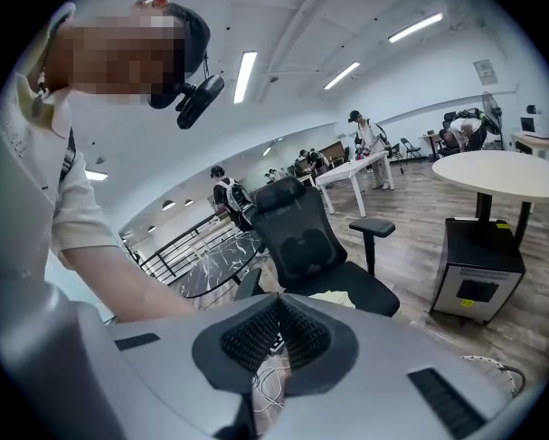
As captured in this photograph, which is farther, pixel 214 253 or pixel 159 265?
pixel 159 265

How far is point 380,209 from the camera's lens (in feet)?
6.52

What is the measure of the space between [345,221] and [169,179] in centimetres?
454.4

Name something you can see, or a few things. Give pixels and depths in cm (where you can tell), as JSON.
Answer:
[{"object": "round table", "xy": [512, 173]}, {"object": "chair", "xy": [302, 244], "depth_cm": 88.4}]

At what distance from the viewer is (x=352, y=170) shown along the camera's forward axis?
5.813 ft

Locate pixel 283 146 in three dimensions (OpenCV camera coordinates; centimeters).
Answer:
(36.1, -305.4, 521.2)

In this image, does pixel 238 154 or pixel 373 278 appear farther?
pixel 238 154

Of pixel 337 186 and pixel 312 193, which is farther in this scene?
pixel 337 186

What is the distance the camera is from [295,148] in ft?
17.46

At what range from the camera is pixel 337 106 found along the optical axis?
4.42m

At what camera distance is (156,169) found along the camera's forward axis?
3050 millimetres

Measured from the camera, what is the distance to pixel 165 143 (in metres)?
2.96

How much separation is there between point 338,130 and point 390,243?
6.00m

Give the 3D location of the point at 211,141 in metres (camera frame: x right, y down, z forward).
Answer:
(-1.843, -2.283, 3.448)

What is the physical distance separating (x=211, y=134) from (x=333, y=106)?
5.12m

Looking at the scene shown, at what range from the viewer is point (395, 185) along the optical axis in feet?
8.09

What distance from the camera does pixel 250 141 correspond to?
12.617ft

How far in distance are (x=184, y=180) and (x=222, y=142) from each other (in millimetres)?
1552
